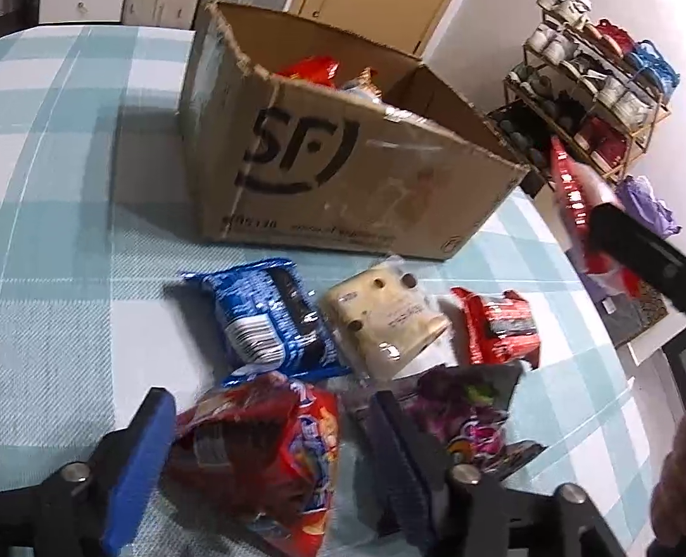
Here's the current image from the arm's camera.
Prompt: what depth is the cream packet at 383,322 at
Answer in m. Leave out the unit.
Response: 0.215

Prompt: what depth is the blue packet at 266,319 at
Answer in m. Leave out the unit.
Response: 0.170

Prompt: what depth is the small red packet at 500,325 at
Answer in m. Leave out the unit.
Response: 0.254

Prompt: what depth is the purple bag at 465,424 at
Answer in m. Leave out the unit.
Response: 0.160

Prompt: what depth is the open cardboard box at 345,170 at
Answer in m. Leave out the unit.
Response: 0.196

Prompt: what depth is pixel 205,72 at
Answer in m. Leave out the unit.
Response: 0.197

